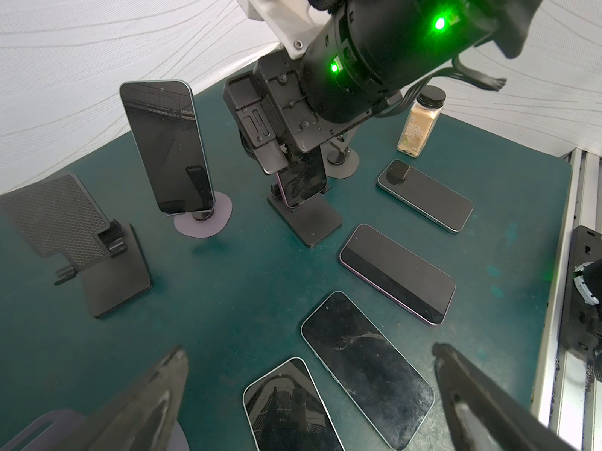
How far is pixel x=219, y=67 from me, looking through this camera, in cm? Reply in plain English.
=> It's about 60.2cm away.
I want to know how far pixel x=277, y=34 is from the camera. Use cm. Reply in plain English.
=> It's about 17.0cm away.
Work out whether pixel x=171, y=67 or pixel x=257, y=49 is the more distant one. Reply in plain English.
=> Pixel x=257, y=49, by depth.
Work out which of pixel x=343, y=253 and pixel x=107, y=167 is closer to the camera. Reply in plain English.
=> The closer one is pixel x=343, y=253.
